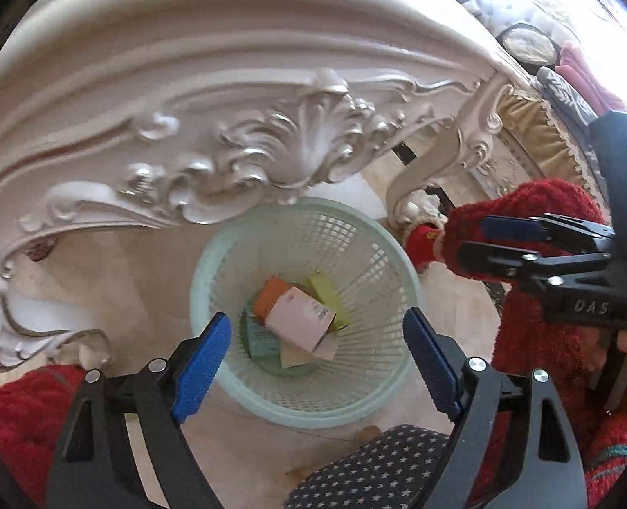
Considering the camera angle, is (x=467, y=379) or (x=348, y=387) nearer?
(x=467, y=379)

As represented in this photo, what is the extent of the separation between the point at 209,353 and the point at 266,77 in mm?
133

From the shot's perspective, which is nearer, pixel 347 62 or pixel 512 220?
pixel 347 62

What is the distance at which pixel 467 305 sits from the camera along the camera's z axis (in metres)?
0.583

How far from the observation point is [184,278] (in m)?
0.436

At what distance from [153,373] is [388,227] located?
61.1 centimetres

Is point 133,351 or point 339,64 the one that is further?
point 133,351

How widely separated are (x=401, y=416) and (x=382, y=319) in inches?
11.19

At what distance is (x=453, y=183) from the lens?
0.786m

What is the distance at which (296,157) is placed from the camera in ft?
0.580

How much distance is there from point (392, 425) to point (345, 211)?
0.436m

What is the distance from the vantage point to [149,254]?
0.431m

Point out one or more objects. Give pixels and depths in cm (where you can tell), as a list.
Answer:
- star-patterned dark cloth (369,472)
- pale green mesh waste basket (357,247)
- ornate white carved table (235,141): 13.7 cm

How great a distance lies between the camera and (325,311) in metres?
0.375

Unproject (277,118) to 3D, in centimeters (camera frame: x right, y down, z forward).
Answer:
(-2.3, -8.3, 13.7)

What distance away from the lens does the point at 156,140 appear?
0.350ft

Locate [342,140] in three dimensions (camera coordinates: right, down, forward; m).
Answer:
(0.025, -0.097, 0.196)

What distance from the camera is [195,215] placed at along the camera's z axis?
180 mm
